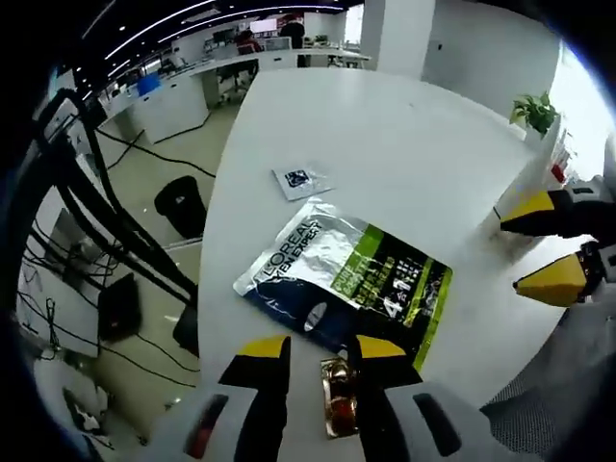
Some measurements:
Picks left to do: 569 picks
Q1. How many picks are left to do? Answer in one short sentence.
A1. There are 569 picks left to do.

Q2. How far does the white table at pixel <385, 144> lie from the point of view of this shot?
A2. about 274 millimetres

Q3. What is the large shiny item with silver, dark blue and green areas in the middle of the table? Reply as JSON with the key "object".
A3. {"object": "L'Oreal Men Expert packet"}

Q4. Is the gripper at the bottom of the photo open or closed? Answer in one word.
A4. Open

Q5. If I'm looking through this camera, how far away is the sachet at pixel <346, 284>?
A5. about 155 millimetres

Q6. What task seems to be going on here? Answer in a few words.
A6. Picking up items from a tabletop

